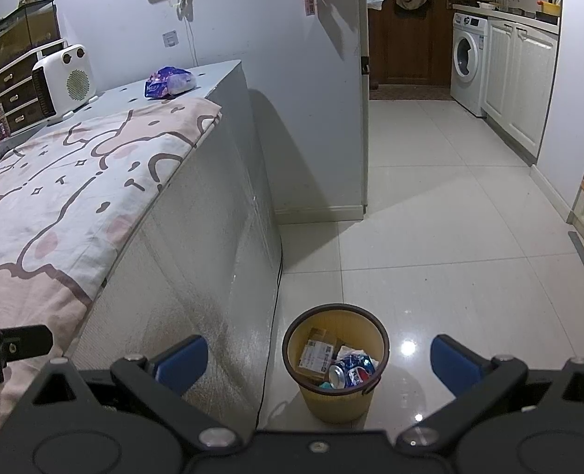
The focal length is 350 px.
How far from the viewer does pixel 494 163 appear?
1.800 m

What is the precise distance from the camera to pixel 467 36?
2.160 metres

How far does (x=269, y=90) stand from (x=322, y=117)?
0.733ft

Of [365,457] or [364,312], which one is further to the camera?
[364,312]

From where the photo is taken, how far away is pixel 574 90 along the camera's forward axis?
1119 mm

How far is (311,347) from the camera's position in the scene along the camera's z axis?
831 mm

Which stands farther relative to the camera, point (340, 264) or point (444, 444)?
point (340, 264)

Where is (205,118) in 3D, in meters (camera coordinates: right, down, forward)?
(-0.172, -0.233, 0.642)

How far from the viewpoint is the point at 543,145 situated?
1.493m

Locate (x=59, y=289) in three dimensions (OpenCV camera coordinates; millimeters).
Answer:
(-230, 47, 282)

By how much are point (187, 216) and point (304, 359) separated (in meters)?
0.472

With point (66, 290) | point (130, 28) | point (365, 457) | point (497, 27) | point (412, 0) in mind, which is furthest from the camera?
point (412, 0)

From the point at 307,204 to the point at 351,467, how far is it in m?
1.454

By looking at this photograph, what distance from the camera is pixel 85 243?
1.089 feet

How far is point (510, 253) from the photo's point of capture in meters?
1.234

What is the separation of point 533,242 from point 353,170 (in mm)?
869

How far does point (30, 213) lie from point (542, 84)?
2.176 metres

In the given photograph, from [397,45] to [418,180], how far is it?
1.835 meters

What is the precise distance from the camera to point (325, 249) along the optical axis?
139.8 cm

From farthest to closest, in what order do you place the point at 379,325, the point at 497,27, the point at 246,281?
the point at 497,27, the point at 246,281, the point at 379,325

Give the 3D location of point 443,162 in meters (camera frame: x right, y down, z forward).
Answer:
(0.873, -0.447, 1.853)

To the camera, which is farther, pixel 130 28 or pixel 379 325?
pixel 130 28

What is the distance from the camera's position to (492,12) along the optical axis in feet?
5.620
